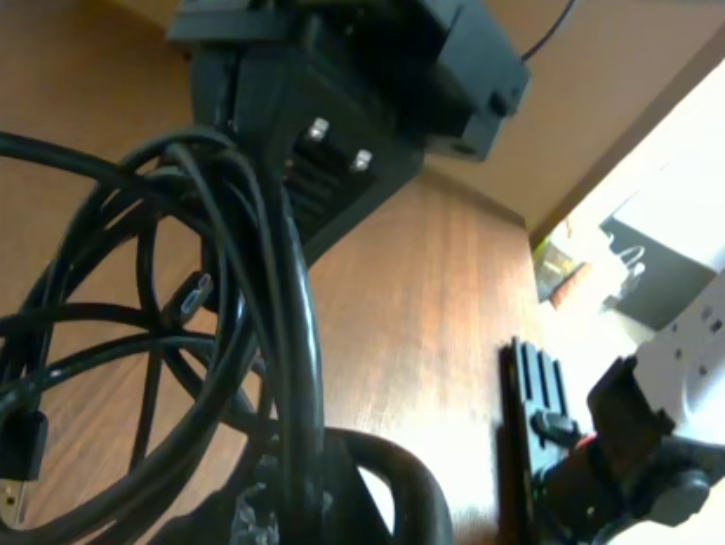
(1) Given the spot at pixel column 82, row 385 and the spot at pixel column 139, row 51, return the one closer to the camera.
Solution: spot at pixel column 82, row 385
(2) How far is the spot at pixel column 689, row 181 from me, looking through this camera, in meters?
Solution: 2.479
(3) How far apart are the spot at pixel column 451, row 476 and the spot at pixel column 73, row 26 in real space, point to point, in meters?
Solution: 0.716
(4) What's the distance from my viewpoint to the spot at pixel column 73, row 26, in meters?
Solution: 0.715
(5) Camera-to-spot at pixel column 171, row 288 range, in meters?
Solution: 0.465
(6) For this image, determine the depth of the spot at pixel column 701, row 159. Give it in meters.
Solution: 2.412
